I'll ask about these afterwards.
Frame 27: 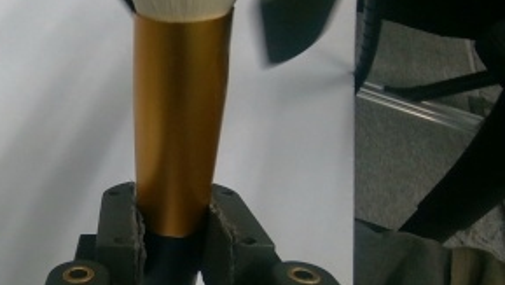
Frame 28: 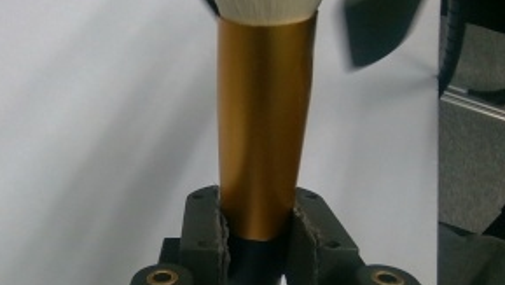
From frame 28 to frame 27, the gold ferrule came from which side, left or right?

right

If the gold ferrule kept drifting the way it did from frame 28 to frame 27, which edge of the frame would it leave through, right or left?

left

